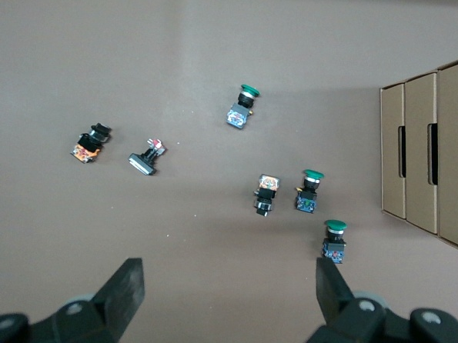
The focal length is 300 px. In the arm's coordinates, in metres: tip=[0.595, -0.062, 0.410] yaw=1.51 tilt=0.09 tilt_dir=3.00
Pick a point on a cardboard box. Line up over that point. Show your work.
Cardboard box: at (439, 166)
Where the gripper would land: (239, 183)
Offset right in the image: about 0.282 m
Offset up in the image: about 0.040 m
Image right, in the arm's axes = (cos(yaw), sin(yaw)) = (cos(1.51), sin(1.51)) = (0.061, 0.998)
Image up, in the arm's axes = (-sin(yaw), cos(yaw)) = (-0.998, 0.061)
Move = offset right * image right + offset up * image up = 0.282 * (0.061, 0.998) + 0.040 * (-0.998, 0.061) = (-0.023, 0.284) m
Target = tip + move = (0.595, -0.062) + (-0.023, 0.284) = (0.572, 0.222) m
Length of the move = sqrt((-0.023)^2 + 0.284^2) = 0.285 m
Lined up to begin with (within 0.02 m)? 0.285 >= 0.02, so no
